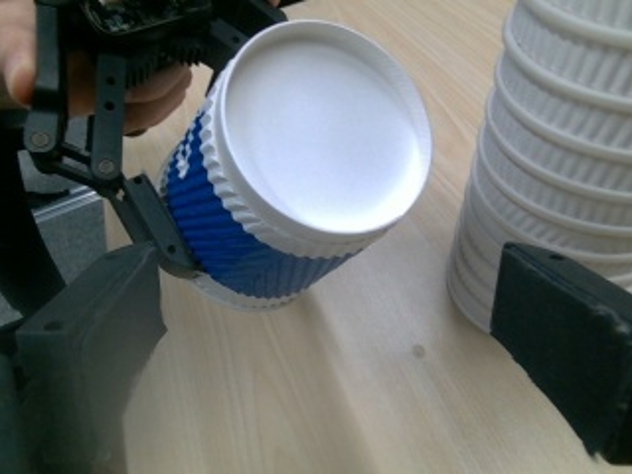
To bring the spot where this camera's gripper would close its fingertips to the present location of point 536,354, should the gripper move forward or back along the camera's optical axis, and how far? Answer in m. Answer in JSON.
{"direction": "back", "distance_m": 0.026}

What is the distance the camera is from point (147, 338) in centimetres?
8.4

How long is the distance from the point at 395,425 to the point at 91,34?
202 mm

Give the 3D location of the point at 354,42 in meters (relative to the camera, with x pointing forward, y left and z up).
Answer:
(0.114, -0.010, 0.052)

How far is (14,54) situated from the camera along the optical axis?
0.458 ft

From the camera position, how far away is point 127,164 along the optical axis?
0.334 metres

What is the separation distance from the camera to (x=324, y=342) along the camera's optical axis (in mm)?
225

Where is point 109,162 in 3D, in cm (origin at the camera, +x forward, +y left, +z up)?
(14.3, 7.1, 2.6)

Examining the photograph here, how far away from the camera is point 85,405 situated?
0.061 m

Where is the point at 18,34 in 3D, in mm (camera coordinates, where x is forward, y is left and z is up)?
(146, 107, 73)

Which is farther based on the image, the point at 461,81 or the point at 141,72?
the point at 461,81

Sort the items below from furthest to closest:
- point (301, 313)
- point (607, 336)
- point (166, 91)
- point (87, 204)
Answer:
point (87, 204)
point (301, 313)
point (166, 91)
point (607, 336)

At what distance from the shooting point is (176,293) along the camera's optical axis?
0.827 feet

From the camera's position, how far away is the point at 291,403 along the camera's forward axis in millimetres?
206

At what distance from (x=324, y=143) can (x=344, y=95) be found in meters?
0.015

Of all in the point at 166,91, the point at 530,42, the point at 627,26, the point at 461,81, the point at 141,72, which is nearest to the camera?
the point at 627,26

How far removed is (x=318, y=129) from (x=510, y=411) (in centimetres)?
16.1

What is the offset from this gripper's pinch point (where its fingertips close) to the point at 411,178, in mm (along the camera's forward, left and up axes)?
(1, -23, 22)

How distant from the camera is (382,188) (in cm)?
11.1

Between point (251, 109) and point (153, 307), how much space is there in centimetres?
5.1

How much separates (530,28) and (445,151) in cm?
18.1

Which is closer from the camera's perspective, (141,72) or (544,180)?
(544,180)

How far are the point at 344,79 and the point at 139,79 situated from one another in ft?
0.303

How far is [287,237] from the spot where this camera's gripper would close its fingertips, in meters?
0.013

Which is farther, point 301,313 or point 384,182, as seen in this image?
point 301,313

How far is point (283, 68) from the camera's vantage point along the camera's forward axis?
108mm

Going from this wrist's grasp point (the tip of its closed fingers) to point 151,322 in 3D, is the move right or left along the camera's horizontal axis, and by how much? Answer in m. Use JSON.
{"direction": "left", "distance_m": 0.035}
